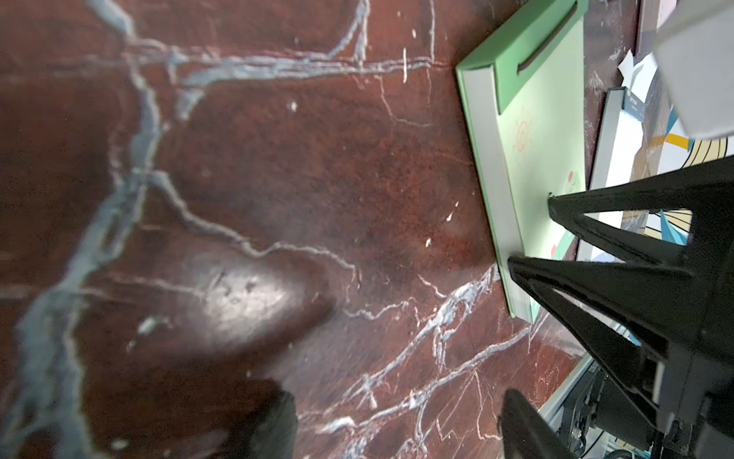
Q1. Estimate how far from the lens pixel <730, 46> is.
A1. about 6.1 centimetres

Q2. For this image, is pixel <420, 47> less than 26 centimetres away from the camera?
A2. yes

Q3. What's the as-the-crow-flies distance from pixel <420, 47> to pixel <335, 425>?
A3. about 12.0 centimetres

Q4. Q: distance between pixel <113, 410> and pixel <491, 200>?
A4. about 13.6 centimetres

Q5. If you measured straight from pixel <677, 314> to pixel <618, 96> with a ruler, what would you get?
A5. about 21.9 centimetres

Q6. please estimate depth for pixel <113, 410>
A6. about 7.3 centimetres

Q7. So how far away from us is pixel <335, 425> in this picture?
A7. about 11.8 centimetres

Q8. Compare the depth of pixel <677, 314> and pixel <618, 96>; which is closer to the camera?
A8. pixel <677, 314>

